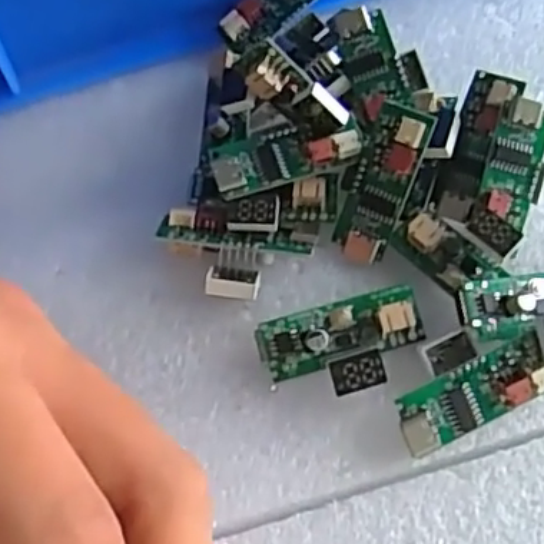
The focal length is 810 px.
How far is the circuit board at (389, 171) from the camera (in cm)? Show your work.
Opposite edges: (409, 105), (347, 258)
Actual size ≈ 4.1 cm
Size in pixels = √((409 − 347)² + (258 − 105)²) = 165 px
Distance = focal length × actual size / size in pixels = 810 × 4.1 / 165 = 20.1 cm
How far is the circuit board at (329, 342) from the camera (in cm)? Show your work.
Opposite edges: (259, 357), (417, 305)
Actual size ≈ 3.8 cm
Size in pixels = √((417 − 259)² + (357 − 305)²) = 166 px
Distance = focal length × actual size / size in pixels = 810 × 3.8 / 166 = 18.5 cm
